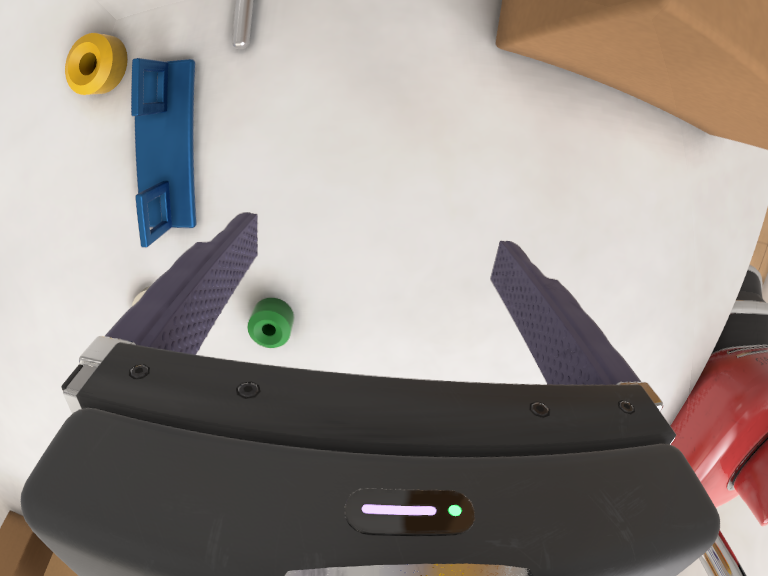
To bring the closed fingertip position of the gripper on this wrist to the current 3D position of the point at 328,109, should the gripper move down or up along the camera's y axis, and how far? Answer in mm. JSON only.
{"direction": "up", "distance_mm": 104}

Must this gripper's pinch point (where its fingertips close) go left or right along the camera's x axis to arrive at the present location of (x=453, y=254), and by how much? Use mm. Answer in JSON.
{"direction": "right", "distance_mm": 59}

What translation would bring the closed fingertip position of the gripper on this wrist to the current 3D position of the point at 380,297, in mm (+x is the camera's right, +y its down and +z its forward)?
(0, 30, 120)

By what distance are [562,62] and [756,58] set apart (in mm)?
155

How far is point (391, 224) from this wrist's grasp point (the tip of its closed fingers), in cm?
9.7

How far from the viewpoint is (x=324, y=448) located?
0.208ft

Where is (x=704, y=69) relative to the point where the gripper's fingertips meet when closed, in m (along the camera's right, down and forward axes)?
(0.153, -0.080, -0.085)

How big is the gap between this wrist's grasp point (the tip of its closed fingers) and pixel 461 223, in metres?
0.119

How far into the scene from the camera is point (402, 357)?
35.7cm

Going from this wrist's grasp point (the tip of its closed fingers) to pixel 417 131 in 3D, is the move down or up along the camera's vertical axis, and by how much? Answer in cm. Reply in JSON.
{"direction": "up", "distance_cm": 9.1}

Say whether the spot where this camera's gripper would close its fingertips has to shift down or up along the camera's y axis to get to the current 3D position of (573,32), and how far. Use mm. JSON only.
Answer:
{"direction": "up", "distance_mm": 104}

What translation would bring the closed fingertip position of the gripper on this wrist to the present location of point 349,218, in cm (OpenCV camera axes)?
(-2.3, -3.1, 8.8)

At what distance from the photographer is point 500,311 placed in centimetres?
34.2

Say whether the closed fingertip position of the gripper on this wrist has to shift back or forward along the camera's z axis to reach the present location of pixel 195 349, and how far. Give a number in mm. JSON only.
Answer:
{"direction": "back", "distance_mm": 80}

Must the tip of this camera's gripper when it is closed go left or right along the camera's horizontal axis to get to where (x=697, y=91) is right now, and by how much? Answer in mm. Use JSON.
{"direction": "right", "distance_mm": 187}

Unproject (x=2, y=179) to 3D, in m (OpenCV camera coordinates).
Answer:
(-0.366, -0.104, 0.244)

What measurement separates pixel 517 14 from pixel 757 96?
5.94 inches

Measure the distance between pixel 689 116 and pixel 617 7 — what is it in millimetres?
209

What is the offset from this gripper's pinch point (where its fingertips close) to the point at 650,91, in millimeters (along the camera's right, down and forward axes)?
(193, -118, 6)

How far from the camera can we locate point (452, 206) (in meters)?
0.296
